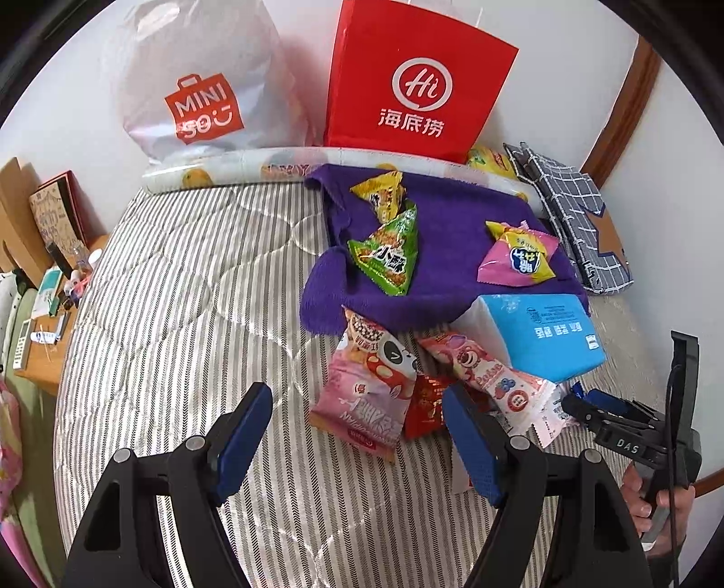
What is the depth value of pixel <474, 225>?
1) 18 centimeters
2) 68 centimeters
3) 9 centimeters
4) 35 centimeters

4)

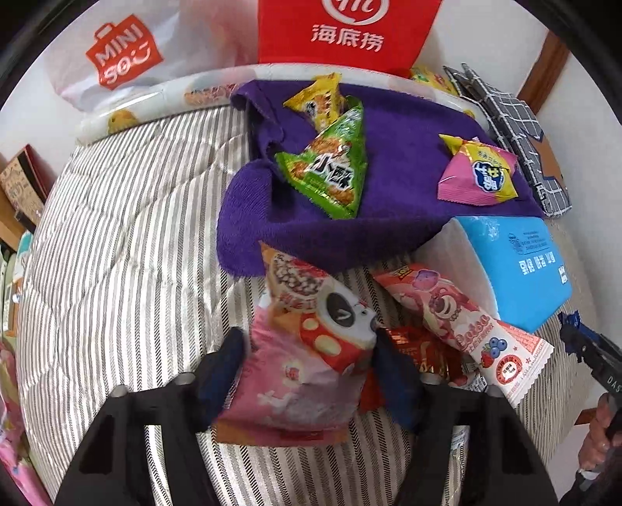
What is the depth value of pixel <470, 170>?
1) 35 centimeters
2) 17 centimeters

2)

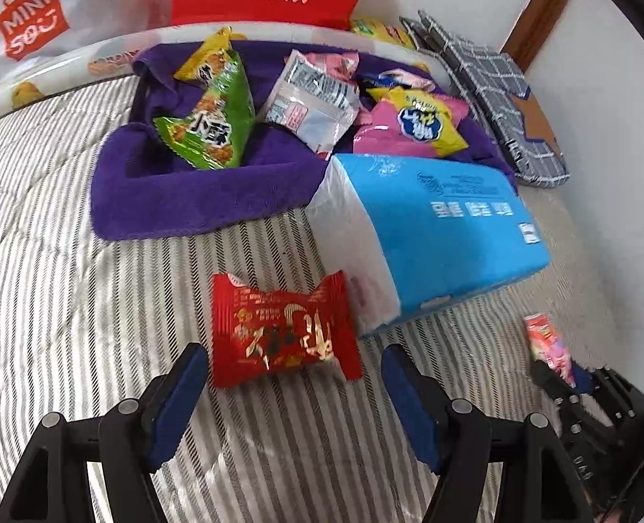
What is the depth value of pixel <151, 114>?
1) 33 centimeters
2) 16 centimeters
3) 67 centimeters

2)

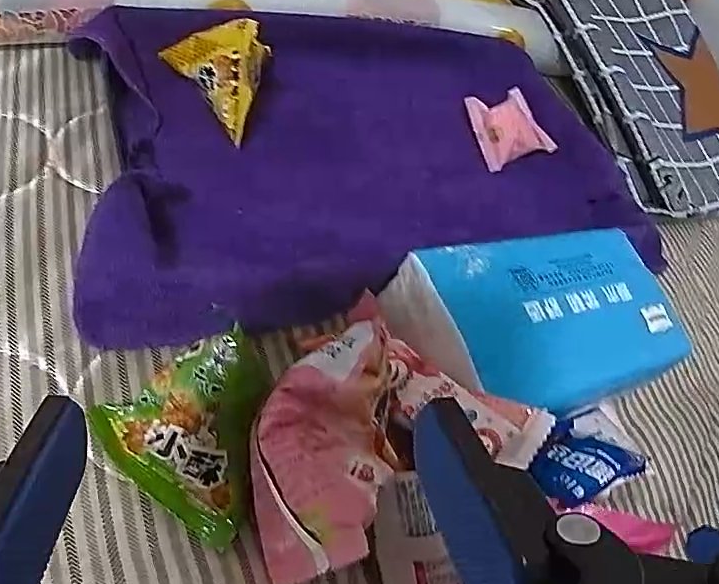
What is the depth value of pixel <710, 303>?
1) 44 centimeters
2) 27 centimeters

1)

